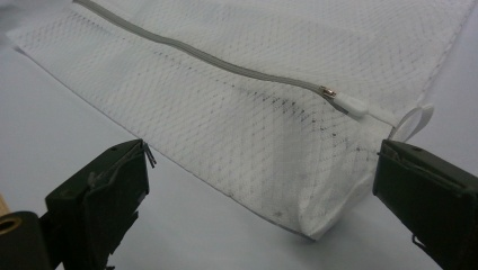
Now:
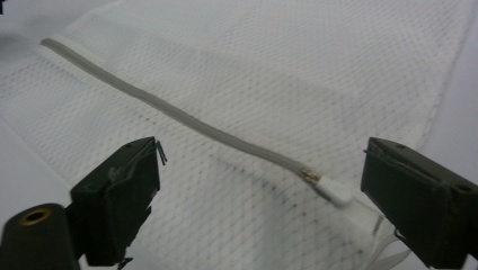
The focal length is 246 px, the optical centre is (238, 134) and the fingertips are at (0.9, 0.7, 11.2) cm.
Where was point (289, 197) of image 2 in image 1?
[308, 107]
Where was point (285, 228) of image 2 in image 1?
[303, 133]
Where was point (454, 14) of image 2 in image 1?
out of view
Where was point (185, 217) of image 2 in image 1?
[209, 132]
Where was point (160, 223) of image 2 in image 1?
[184, 138]
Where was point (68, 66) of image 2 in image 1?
[98, 20]
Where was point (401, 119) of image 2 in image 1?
[416, 53]
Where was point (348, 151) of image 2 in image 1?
[364, 79]
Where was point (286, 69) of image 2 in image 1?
[306, 17]
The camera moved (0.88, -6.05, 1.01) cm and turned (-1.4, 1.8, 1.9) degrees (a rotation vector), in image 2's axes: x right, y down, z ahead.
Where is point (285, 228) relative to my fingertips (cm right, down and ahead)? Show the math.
Same point in image 1: (303, 133)
Lens distortion: small
Corrected for the turn = (303, 133) rotated by (1.4, -1.8, -1.9) degrees = (295, 125)
Shift in y = 125 − 228 = -103 px
Pixels from centre = 125 − 134 = -9 px
Depth = (focal length × move down − pixels from centre × move ahead) ÷ shift = (246 × (-6.05) − (-9) × 1.01) ÷ (-103) = (-1488.3 − (-9.09)) ÷ (-103) = -1479.21 ÷ (-103) = 14.4 cm
Right of the camera = (x − centre x) × depth ÷ focal length = (285 − 238) × 14.4 ÷ 246 = 2.8 cm
Down from the camera = (y − centre y) × depth ÷ focal length = (228 − 134) × 14.4 ÷ 246 = 5.5 cm
Offset = (right, down, depth) − fingertips = (2.8, 5.5, 14.4) − (0.9, 0.7, 11.2) = (1.9, 4.8, 3.2) cm
Is that point where the fingertips would close? no
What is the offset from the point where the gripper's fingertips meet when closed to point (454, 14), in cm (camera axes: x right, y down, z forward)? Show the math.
Same point in image 1: out of view, so can't triangulate
Depth by eye ≈ 23.2 cm
Right of the camera ≈ 20.5 cm
Down from the camera ≈ -11.5 cm
Offset = (right, down, depth) − fingertips = (20.5, -11.5, 23.2) − (0.9, 0.7, 11.2) = (19.6, -12.2, 12.0) cm
Is that point where the fingertips would close? no
